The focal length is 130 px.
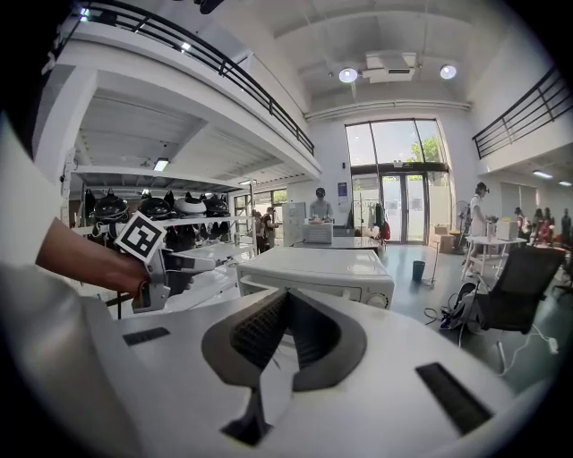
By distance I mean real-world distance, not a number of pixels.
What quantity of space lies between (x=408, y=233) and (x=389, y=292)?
509.4 centimetres

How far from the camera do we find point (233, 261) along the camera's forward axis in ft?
7.10

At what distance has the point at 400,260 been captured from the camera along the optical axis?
269.1 centimetres

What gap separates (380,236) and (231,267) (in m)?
4.23

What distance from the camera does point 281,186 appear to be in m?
5.57

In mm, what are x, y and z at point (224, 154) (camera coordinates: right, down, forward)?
(-1498, -1575, 2761)

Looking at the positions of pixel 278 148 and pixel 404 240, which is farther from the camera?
pixel 404 240

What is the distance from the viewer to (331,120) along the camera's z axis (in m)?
4.34

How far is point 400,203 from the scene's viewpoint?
3716mm

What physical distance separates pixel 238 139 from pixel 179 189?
58.53 inches

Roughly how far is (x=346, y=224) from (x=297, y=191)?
2179mm

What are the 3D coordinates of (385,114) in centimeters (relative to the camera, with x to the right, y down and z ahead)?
(337.5, -376.6, 336.0)

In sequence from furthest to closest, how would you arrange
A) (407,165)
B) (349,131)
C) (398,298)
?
(349,131)
(407,165)
(398,298)

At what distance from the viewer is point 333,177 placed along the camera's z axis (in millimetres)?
4507

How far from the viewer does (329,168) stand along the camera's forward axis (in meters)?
4.55

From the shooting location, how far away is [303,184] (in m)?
5.01

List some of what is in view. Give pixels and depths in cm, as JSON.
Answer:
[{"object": "washing machine", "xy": [314, 269], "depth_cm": 33.8}]

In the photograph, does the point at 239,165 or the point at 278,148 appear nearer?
the point at 278,148
